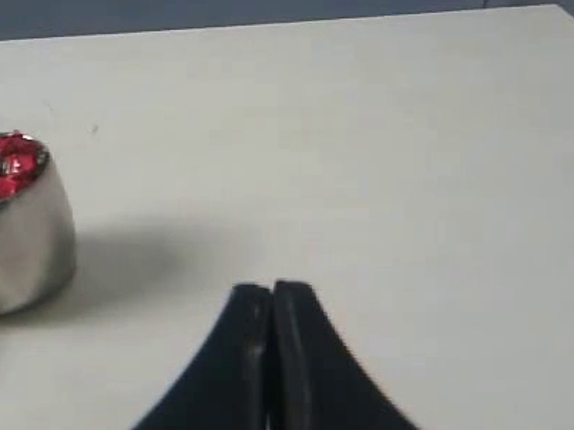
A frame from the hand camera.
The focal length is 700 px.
Need depth of the cup at (3,244) from the camera. Report lengths in inches. Just the number.

13.2

Between point (154,387) and point (494,34), which is further from where the shot was taken?

point (494,34)

Determine whether point (544,113) is positioned at a distance of less than 10 in from the camera. Write 1 for yes and 0 for no.

0

Does the camera see point (339,87) at a greater distance than point (287,231)? Write 1 for yes and 0 for no.

1

closest to cam between point (77,123) and point (271,59)?

point (77,123)

